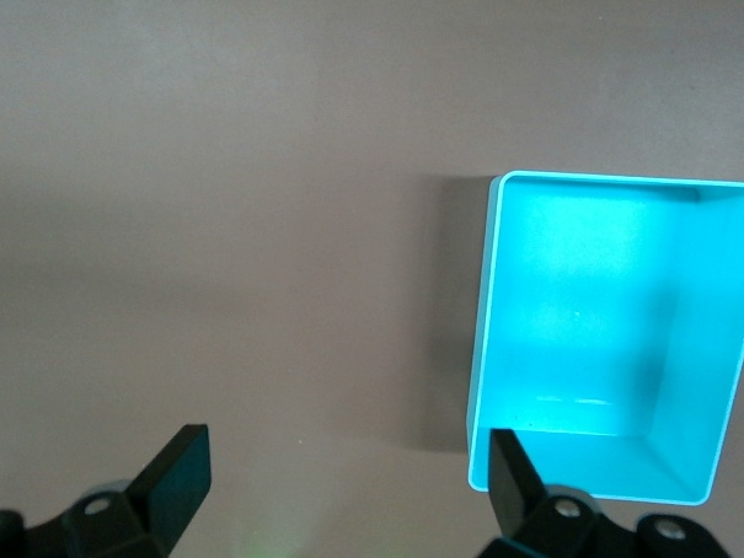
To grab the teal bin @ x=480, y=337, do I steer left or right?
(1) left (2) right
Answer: 2
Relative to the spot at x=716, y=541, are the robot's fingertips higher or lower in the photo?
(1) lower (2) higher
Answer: 2
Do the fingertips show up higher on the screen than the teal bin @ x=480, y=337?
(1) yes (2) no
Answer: 2
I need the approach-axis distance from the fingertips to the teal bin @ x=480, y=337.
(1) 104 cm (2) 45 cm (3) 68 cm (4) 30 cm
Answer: 4
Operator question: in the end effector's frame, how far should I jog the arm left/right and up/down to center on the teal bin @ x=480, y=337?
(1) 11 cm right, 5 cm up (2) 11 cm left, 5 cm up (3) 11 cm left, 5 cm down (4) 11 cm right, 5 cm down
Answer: 4
